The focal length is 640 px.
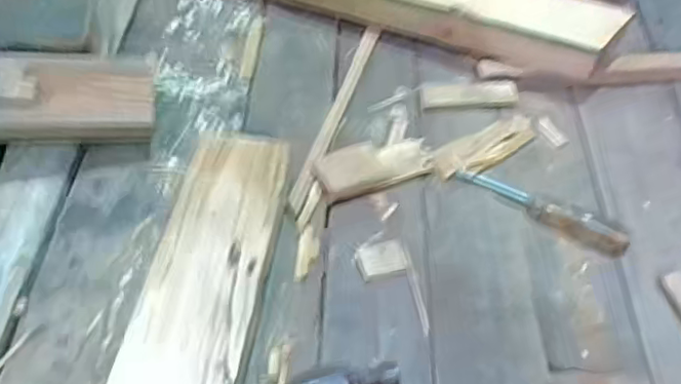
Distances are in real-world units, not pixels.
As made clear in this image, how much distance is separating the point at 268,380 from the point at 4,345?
0.239 metres

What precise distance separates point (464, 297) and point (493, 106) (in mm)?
295

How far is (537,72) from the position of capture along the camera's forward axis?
2.793 feet

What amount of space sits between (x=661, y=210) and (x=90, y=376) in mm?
634

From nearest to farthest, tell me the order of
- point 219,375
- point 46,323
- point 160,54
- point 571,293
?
1. point 219,375
2. point 46,323
3. point 571,293
4. point 160,54

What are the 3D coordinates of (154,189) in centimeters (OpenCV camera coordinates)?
(-20.4, -0.3, 70.4)

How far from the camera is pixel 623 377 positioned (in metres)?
0.607

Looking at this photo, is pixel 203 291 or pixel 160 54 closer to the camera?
pixel 203 291

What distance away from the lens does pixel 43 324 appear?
0.595 metres

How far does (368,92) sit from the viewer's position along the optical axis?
81.7 centimetres

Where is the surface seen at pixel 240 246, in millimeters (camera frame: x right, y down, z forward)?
(-93, 51, 597)

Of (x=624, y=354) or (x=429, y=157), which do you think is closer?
(x=624, y=354)

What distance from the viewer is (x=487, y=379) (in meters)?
0.594

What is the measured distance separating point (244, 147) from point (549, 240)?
1.128ft

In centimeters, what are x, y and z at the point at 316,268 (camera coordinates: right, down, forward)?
(-2.4, 7.8, 65.2)

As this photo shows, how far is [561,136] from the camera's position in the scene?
2.628 feet

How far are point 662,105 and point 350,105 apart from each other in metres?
0.415

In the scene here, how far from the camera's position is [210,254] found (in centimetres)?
59.2

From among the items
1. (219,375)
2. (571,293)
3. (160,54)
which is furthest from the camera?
(160,54)

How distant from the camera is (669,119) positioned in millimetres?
834

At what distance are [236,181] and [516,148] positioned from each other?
0.348 metres

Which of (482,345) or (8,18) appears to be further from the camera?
(8,18)

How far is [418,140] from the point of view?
76.8cm
